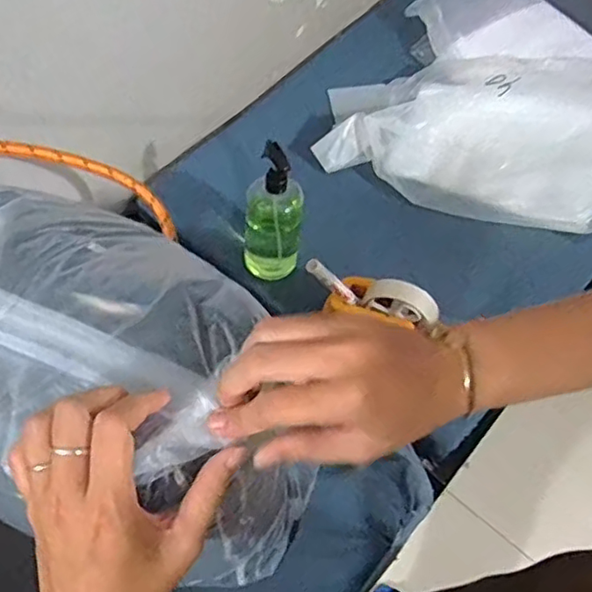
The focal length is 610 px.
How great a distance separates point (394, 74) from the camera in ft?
3.458

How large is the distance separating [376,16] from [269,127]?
1.050 ft

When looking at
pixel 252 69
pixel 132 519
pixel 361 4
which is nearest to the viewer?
pixel 132 519

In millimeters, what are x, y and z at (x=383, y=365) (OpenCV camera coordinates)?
(43, 34, 299)

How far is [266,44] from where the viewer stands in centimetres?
98.6

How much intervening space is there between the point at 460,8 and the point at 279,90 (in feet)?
1.136

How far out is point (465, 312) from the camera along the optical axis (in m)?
0.956

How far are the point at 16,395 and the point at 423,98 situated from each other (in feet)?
2.696

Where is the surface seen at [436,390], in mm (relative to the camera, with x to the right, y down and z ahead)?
(72, 49, 313)

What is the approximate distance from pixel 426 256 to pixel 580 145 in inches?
10.34

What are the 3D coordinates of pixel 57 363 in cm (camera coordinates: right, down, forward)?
(-13.6, 3.8, 34.8)

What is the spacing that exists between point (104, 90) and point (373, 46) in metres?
0.532

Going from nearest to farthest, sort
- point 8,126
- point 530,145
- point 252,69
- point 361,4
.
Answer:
point 8,126, point 530,145, point 252,69, point 361,4

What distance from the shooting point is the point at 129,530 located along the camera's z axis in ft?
0.927

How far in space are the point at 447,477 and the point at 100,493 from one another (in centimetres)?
53.2

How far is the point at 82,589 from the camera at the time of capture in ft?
0.938

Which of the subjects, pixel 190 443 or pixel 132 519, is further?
pixel 190 443

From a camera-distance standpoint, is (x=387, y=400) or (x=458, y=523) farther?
(x=458, y=523)

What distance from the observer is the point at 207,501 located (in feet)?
1.024

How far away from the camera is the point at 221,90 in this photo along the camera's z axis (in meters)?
0.956

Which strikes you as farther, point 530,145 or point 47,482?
point 530,145

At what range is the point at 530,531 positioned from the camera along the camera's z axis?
4.917 feet

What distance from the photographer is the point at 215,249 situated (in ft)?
2.854
